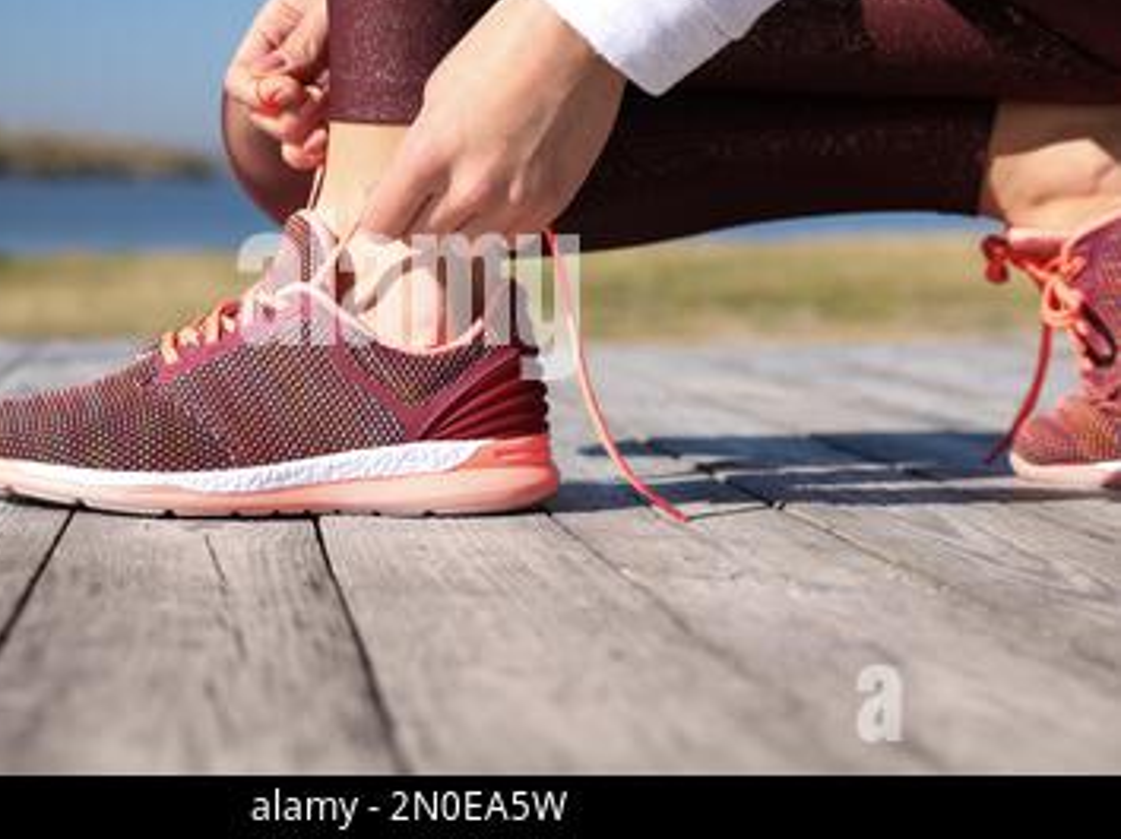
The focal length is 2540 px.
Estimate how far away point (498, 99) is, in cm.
101.6
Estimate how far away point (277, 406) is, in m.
1.11
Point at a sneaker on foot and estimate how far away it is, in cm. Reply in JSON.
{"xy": [280, 416], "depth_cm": 111.4}
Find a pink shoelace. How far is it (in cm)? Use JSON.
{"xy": [590, 391], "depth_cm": 112.3}
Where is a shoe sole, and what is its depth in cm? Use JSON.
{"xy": [296, 479], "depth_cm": 111.7}
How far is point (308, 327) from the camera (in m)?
1.11
